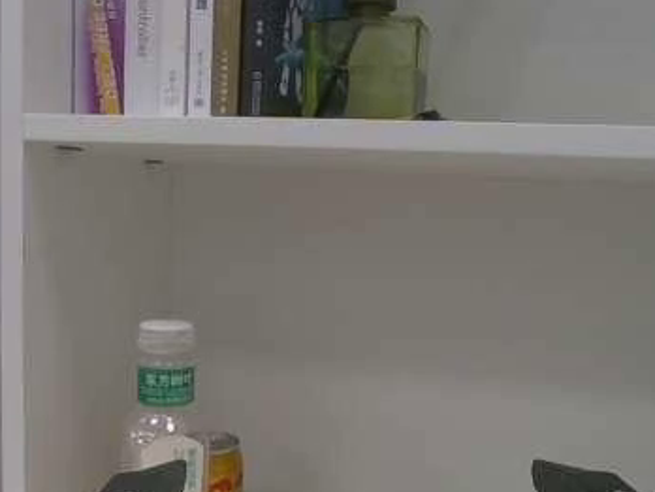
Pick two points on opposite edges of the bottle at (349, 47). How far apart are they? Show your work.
True size ≈ 9.2 cm
Edges: (305, 46), (425, 49)
Apparent size = sqrt((425 - 305)^2 + (49 - 46)^2) = 120 px
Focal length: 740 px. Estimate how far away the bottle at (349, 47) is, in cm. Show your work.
Depth = focal length * true size / apparent size = 740 * 9.2 / 120 = 56.7 cm
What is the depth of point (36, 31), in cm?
51.4
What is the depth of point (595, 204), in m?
0.648
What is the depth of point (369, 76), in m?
0.560
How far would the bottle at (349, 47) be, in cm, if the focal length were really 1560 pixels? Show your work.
Depth = focal length * true size / apparent size = 1560 * 9.2 / 120 = 119.6 cm
